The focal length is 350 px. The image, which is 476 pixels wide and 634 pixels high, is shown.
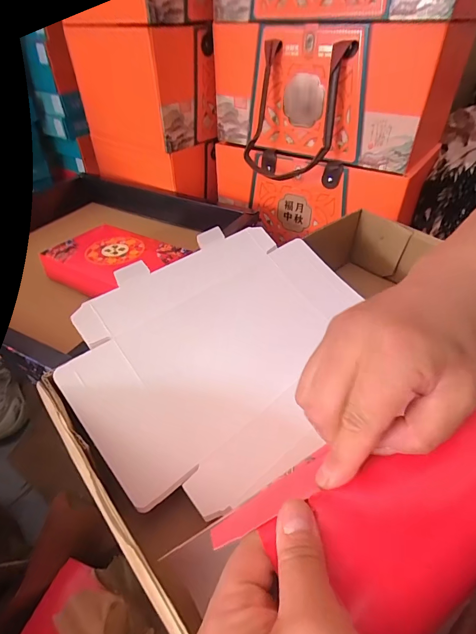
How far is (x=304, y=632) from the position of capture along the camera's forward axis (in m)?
0.12

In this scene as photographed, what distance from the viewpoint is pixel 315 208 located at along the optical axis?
2.108ft

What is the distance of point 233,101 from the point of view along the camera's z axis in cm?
63.2

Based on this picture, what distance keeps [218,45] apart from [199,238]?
463mm

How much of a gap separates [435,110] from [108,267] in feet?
2.35

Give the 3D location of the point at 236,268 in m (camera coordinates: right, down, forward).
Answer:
(-0.002, -0.053, 0.385)

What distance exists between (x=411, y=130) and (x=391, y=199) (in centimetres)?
10.9

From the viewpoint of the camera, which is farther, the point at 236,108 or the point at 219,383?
the point at 236,108

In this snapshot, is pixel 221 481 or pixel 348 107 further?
pixel 348 107

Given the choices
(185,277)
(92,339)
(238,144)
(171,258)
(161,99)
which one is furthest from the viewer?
(238,144)

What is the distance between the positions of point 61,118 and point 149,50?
142.1 cm

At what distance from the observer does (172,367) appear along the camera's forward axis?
318mm

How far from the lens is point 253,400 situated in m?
0.32

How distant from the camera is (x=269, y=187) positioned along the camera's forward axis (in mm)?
668

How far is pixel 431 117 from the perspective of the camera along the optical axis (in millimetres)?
730

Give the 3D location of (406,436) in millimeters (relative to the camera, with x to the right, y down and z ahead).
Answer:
(80, 57, 168)

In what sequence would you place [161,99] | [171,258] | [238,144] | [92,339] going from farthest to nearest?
[238,144] → [161,99] → [171,258] → [92,339]

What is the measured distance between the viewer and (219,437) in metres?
0.30

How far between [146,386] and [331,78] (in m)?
0.51

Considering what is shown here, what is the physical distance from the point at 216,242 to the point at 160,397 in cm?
17.7

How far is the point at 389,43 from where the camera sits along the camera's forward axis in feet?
1.55

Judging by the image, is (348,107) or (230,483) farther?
(348,107)

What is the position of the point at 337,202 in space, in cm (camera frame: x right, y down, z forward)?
(17.4, -20.1, 61.5)
